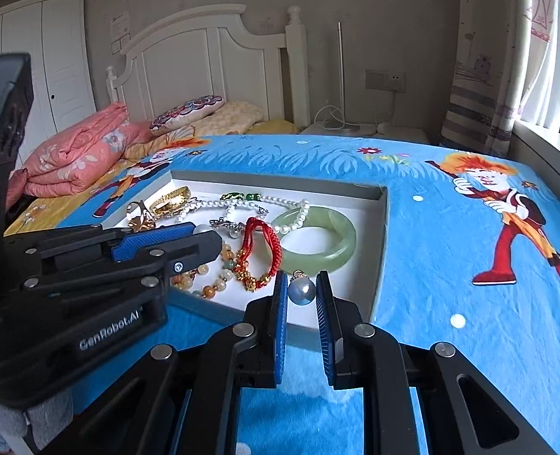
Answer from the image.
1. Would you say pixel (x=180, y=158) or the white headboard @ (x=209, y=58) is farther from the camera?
The white headboard @ (x=209, y=58) lies farther out.
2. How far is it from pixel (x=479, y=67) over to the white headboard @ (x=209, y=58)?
About 1204 mm, straight-line.
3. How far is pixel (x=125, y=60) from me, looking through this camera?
It's about 1348 mm away.
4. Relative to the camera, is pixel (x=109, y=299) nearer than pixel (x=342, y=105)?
yep
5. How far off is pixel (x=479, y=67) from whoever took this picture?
Estimated at 495 mm.
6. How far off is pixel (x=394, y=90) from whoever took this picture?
The depth is 920 mm.
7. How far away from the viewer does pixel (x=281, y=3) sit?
Its depth is about 852 mm.
